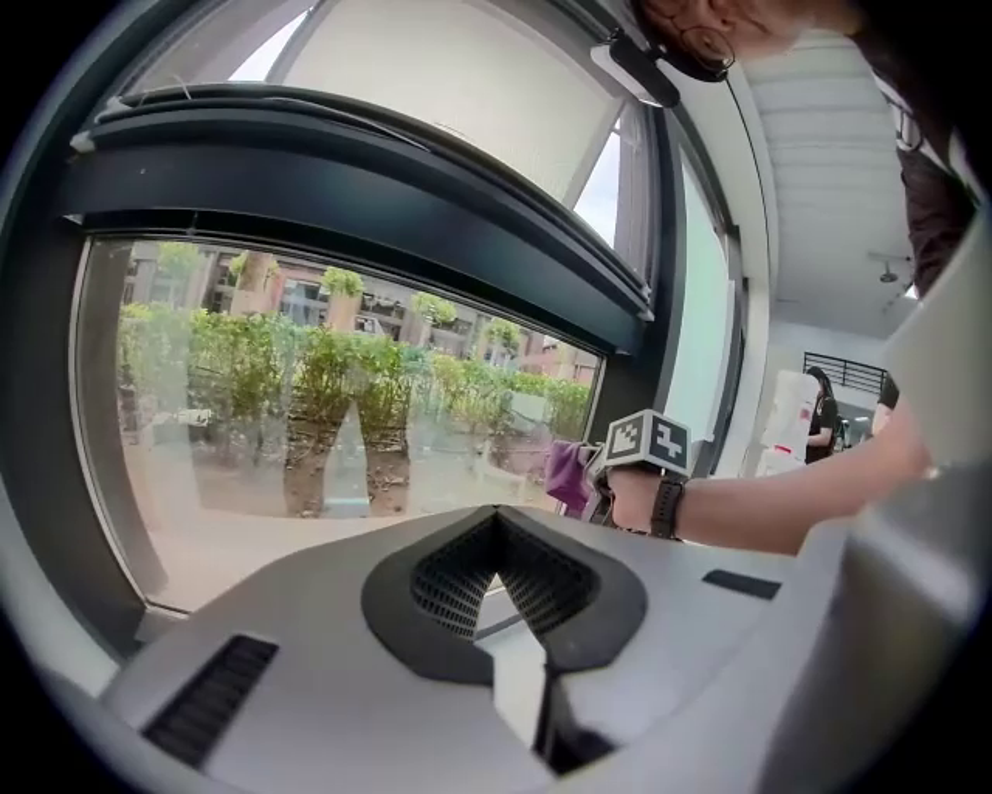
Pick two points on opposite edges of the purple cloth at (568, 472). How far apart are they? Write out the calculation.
Actual size ≈ 12.2 cm
Edge pixels: (568, 442), (568, 506)
Size in the image = 506 - 442 = 64 px
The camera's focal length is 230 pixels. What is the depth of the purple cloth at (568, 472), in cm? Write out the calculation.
Distance from the camera = focal length * actual size / size in the image = 230 * 12.2 / 64 = 43.8 cm
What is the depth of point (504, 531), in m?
0.095
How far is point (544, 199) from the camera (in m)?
0.200
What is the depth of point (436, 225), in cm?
16.9
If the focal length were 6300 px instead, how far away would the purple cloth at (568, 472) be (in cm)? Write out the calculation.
Distance from the camera = focal length * actual size / size in the image = 6300 * 12.2 / 64 = 1200.9 cm
